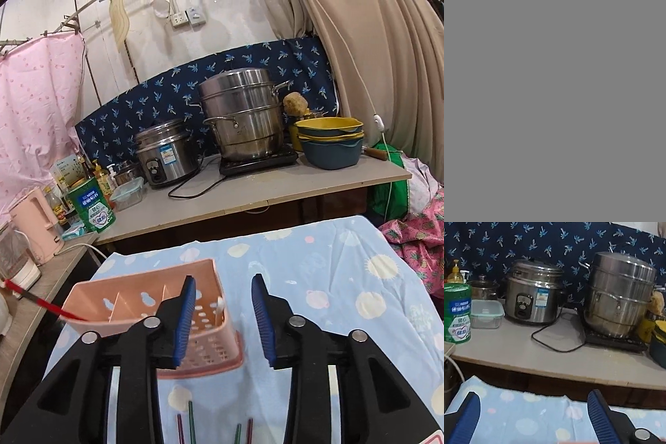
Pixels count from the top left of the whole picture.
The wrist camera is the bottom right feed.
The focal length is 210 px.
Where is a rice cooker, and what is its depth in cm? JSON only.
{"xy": [534, 296], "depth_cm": 83.0}
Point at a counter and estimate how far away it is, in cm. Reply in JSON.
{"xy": [566, 362], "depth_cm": 67.3}
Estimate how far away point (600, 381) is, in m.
0.615
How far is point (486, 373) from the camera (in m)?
0.674
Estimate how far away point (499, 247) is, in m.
1.041
